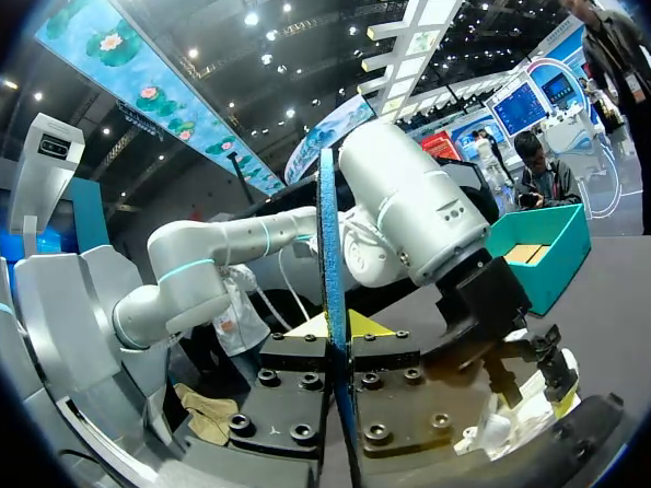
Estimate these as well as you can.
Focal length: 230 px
> Now find how far pixel (425, 108) is from pixel (298, 163). Use m. Roughly is fine. Digits only.
4.8
> Now find how far pixel (335, 116) is from pixel (405, 123). Use m. Roughly is fine. Digits only.
2.4
> Now find how far pixel (442, 201) is from pixel (455, 78). Use m. Roughly is fine. Digits only.
9.1
> Pixel (442, 201) is how far from the camera (m)? Roughly is fine. Digits only.
0.2
